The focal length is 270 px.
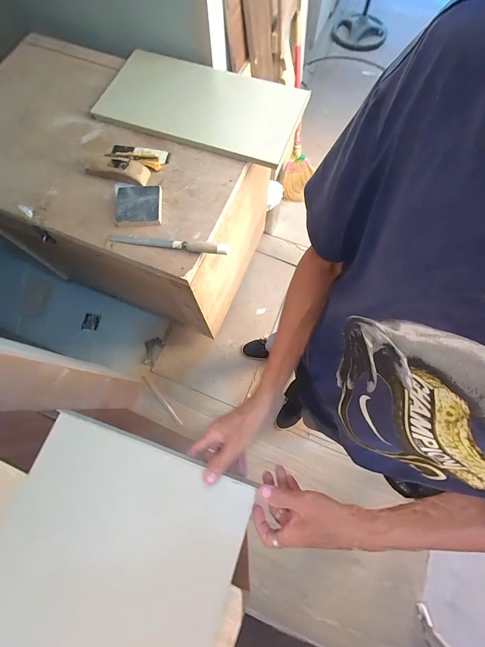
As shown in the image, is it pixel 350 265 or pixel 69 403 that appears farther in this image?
pixel 69 403

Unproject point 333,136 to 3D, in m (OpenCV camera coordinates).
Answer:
(0.650, -1.336, 1.935)

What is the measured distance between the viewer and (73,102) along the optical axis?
82.2cm

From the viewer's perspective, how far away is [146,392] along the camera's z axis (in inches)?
53.51

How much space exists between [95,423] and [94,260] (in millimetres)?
581

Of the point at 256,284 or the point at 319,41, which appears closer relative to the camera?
the point at 256,284

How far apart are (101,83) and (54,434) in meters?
1.012

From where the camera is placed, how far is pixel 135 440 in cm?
39.5

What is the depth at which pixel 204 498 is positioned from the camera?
0.369m

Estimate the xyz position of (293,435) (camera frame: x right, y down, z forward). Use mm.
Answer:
(251, 548, 1322)

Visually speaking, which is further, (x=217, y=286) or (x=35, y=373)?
(x=217, y=286)

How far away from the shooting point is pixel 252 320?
1.484 meters

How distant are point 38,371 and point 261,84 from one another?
1104 mm

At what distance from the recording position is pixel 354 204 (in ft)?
0.874

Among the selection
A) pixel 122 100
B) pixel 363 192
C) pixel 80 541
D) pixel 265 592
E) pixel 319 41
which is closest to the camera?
pixel 363 192

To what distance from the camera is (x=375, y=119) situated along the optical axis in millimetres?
224

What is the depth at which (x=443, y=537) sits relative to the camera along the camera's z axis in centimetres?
28.7

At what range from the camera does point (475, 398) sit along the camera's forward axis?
187 millimetres

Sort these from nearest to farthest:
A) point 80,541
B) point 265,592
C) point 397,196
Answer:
point 397,196, point 80,541, point 265,592

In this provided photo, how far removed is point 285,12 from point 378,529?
1596 mm

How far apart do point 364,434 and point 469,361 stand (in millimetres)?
171

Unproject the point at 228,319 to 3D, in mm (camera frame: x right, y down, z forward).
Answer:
(-77, -21, 1467)

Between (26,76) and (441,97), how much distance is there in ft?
3.568
